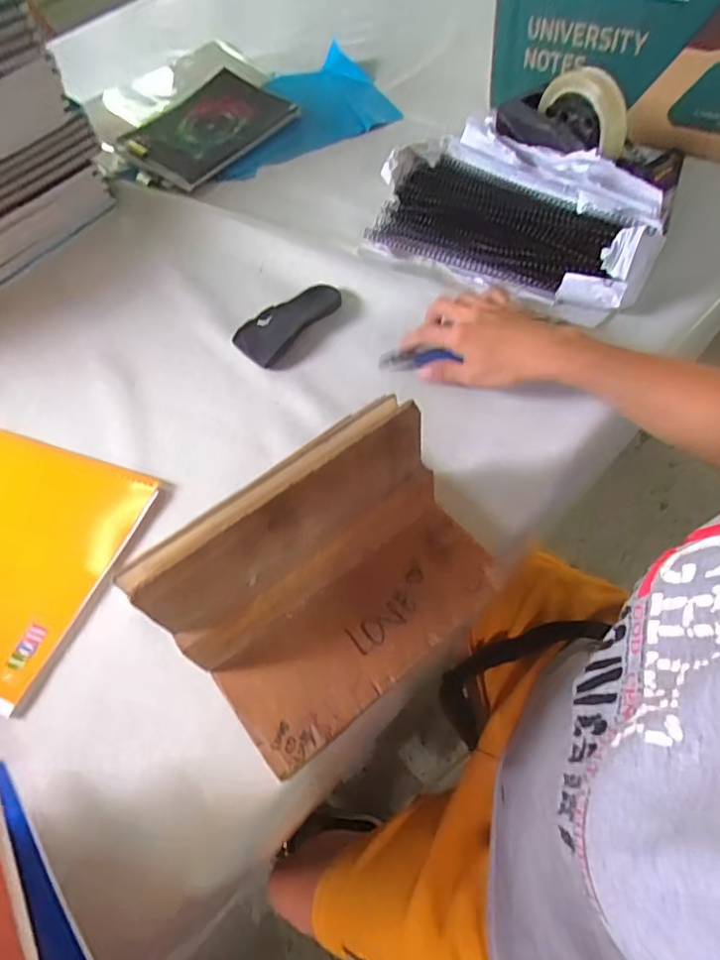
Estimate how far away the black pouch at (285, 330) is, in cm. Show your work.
Edges: (247, 358), (329, 285)
Real size ≈ 11.6 cm
Size in pixels = sqrt((329 - 247)^2 + (358 - 285)^2) = 110 px
Focal length ≈ 550 px
Distance from the camera = focal length * real size / size in pixels = 550 * 11.6 / 110 = 58.0 cm
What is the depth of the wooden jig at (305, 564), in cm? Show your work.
Edges: (162, 629), (420, 411)
Real size ≈ 22.4 cm
Size in pixels = sqrt((420 - 162)^2 + (629 - 411)^2) = 338 px
Distance from the camera = focal length * real size / size in pixels = 550 * 22.4 / 338 = 36.4 cm
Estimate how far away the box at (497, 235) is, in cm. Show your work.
Edges: (381, 166), (655, 263)
Real size ≈ 30.4 cm
Size in pixels = sqrt((655 - 381)^2 + (263 - 166)^2) = 291 px
Distance from the camera = focal length * real size / size in pixels = 550 * 30.4 / 291 = 57.5 cm
